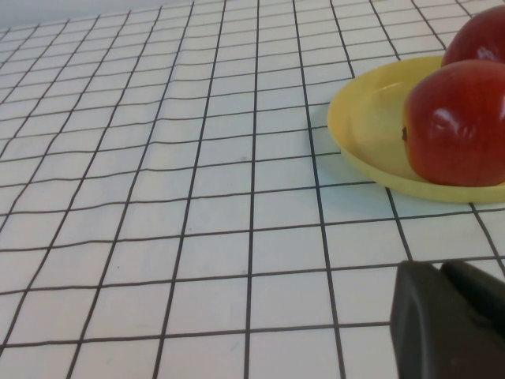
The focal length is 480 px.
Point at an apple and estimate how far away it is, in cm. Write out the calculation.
Location: (454, 108)
Endpoints: (454, 63), (454, 185)
Span in the image = 185 - 63 = 122 px
Real span: about 7.3 cm
Distance = focal length * real span / span in the image = 480 * 7.3 / 122 = 28.7 cm
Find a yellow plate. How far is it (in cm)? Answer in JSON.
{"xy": [365, 110], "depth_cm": 40.8}
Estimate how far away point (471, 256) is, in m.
0.28
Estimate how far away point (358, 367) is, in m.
0.23
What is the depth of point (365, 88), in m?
0.42
